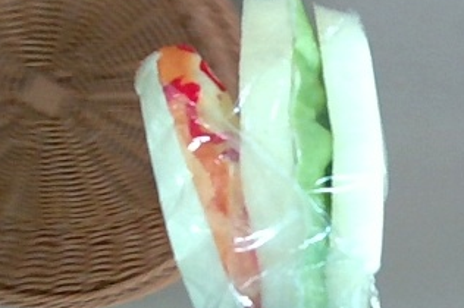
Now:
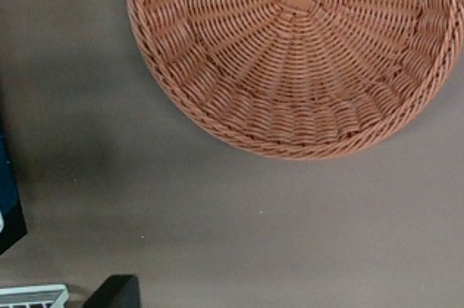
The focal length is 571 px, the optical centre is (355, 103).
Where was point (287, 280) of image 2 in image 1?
out of view
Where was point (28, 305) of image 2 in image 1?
out of view
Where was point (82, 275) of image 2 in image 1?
out of view
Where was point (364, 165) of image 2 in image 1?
[135, 300]
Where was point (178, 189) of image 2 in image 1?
out of view
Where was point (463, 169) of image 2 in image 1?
out of view
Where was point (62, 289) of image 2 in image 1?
out of view
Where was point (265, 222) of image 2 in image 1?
out of view
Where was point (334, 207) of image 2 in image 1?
out of view
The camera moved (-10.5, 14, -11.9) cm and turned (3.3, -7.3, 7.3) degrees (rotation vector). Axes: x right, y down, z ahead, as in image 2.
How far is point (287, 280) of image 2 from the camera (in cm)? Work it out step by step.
Same point in image 1: out of view, so can't triangulate
Depth ≈ 62.8 cm
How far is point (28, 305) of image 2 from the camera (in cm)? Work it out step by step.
Same point in image 1: out of view, so can't triangulate
Depth ≈ 62.9 cm
